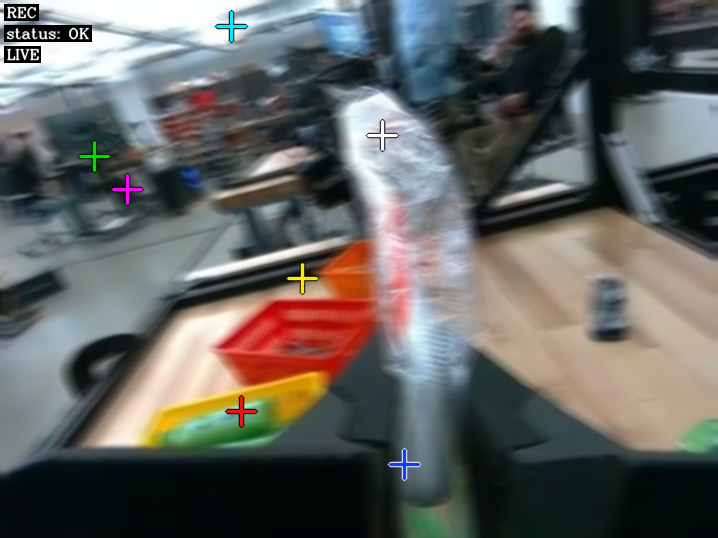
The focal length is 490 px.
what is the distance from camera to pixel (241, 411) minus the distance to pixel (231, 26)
Around -169.8 in
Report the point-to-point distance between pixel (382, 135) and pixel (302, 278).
Around 28.6 in
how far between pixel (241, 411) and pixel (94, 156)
Around 198.6 in
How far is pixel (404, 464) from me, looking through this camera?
Around 3.0 in
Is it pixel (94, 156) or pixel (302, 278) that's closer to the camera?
Pixel (302, 278)
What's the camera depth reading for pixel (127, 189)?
Around 191.9 in
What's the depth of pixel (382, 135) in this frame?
Around 5.7 in
